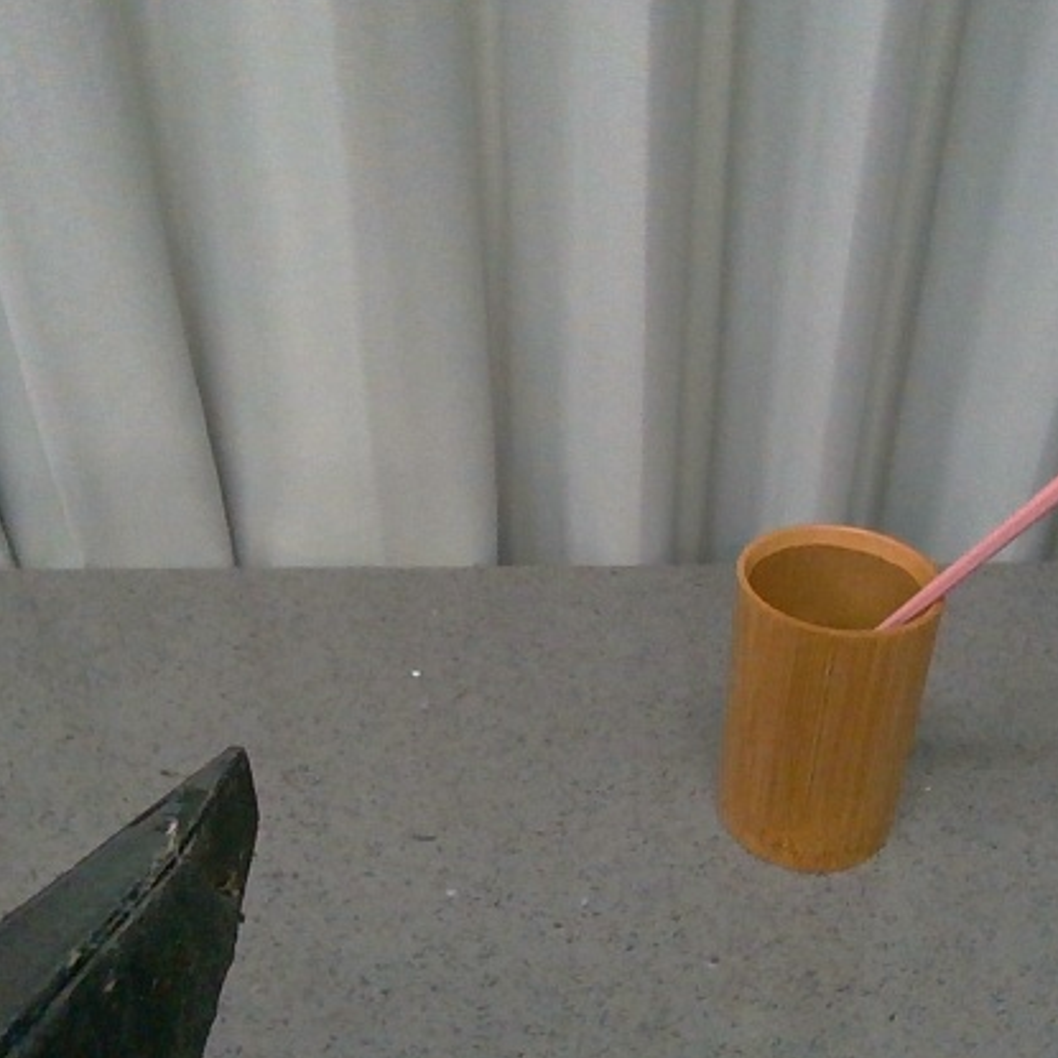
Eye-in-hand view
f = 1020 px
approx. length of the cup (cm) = 14.6
